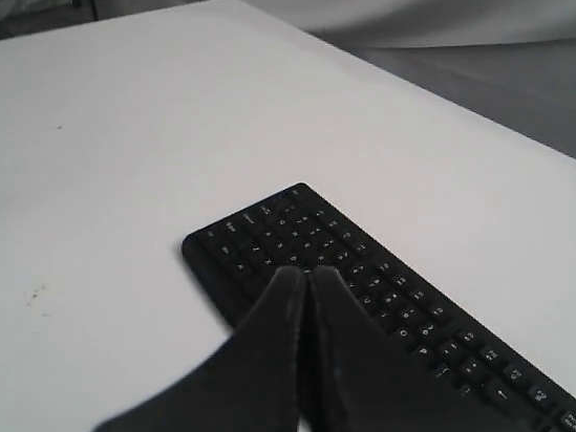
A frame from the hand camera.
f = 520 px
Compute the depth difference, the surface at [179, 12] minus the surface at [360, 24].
-6.8 in

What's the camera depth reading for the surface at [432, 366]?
14.2 in

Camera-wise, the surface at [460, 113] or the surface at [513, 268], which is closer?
the surface at [513, 268]

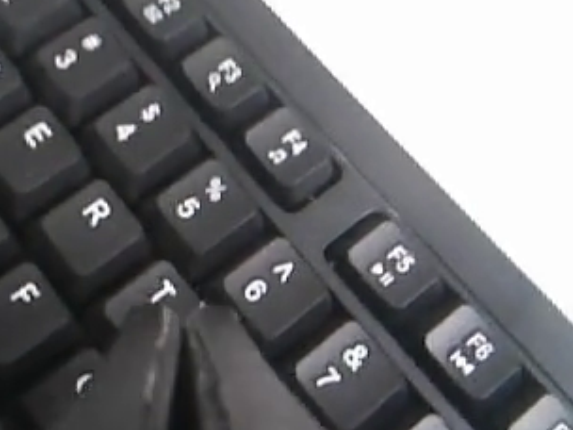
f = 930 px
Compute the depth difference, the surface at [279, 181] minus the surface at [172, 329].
2.4 in

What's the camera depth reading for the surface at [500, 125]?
8.1 in

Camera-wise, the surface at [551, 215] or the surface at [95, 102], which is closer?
the surface at [95, 102]

